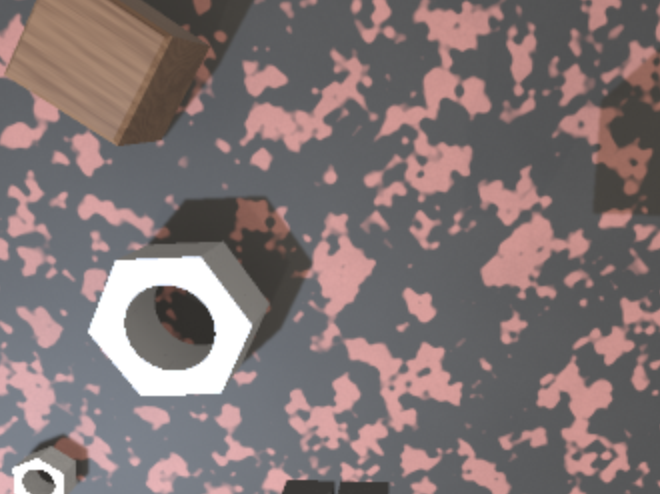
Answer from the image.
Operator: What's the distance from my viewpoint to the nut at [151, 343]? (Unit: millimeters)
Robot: 161 mm
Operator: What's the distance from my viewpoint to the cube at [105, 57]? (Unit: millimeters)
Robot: 133 mm
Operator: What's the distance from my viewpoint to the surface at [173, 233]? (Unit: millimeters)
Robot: 164 mm
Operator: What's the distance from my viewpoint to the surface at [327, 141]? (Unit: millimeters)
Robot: 154 mm
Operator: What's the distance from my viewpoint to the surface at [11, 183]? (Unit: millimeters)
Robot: 167 mm
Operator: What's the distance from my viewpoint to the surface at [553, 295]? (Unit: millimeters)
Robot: 153 mm
